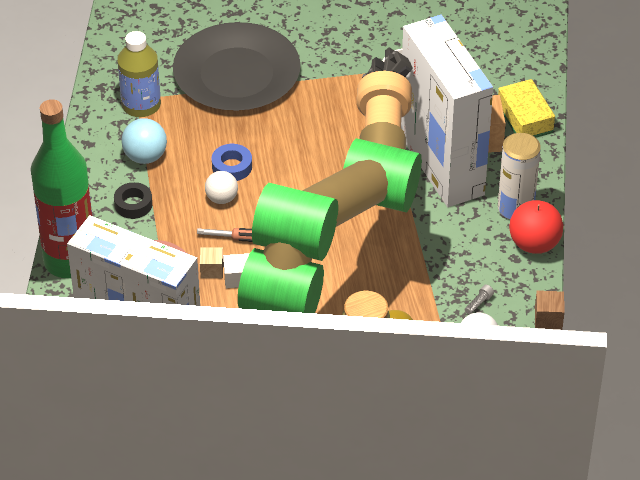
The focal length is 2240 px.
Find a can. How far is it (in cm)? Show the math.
Pixel: (518, 172)
Edges: (500, 174), (537, 177)
Size in pixels = sqrt((537 - 500)**2 + (177 - 174)**2) = 37 px
Real size ~ 5.2 cm
Distance = focal length * real size / size in pixels = 2240 * 5.2 / 37 = 314.8 cm
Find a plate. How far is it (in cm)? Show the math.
Pixel: (236, 66)
Edges: (173, 66), (299, 66)
Size in pixels = 299 - 173 = 126 px
Real size ~ 19.3 cm
Distance = focal length * real size / size in pixels = 2240 * 19.3 / 126 = 343.1 cm
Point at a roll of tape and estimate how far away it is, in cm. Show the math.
Pixel: (133, 208)
Edges: (114, 200), (151, 200)
Size in pixels = 151 - 114 = 37 px
Real size ~ 5.3 cm
Distance = focal length * real size / size in pixels = 2240 * 5.3 / 37 = 320.9 cm
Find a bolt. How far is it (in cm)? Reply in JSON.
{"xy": [480, 298], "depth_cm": 311.3}
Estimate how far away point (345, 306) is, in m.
2.949
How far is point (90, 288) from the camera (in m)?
2.976
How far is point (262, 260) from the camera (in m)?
2.897
